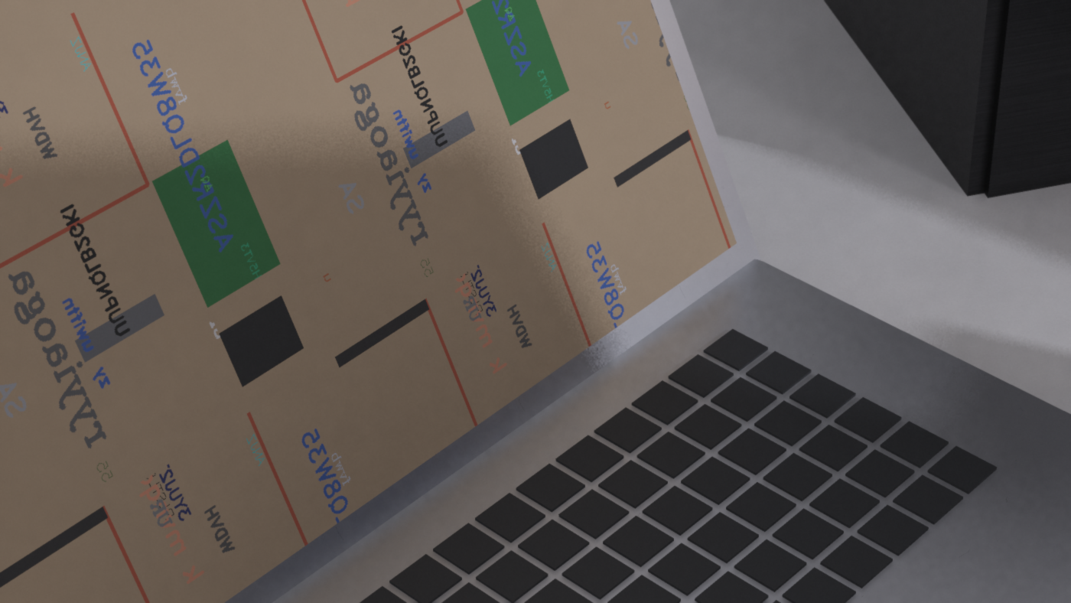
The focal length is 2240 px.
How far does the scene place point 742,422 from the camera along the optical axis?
75.2 cm

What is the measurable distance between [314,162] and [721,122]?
26.7 centimetres

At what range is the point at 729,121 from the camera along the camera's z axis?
0.92 meters

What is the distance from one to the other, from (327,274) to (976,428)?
22.3 centimetres

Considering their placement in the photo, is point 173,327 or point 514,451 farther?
point 514,451

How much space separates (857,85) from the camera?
36.99 inches

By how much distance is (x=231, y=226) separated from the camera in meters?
0.68

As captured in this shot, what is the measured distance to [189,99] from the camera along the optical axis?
66.9 centimetres

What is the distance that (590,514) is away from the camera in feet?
2.35

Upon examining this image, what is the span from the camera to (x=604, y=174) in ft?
2.55

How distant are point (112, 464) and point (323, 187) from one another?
0.11 metres

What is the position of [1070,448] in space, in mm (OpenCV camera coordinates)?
(176, 48, 736)

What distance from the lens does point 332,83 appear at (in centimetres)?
70.3

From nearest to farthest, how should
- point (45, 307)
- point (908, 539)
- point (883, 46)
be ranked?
1. point (45, 307)
2. point (908, 539)
3. point (883, 46)

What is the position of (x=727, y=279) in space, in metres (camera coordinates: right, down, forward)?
(0.070, -0.008, 0.815)

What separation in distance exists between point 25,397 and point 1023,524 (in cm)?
31.1

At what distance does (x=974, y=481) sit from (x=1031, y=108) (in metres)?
0.19

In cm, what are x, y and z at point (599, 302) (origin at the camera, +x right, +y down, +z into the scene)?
(2.2, 0.0, 77.5)

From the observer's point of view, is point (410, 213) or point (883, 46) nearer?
point (410, 213)

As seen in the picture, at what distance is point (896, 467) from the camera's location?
0.73 m

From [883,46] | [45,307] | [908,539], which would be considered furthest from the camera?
[883,46]

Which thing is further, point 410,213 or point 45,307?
point 410,213

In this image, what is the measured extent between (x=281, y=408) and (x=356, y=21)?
12.5 cm
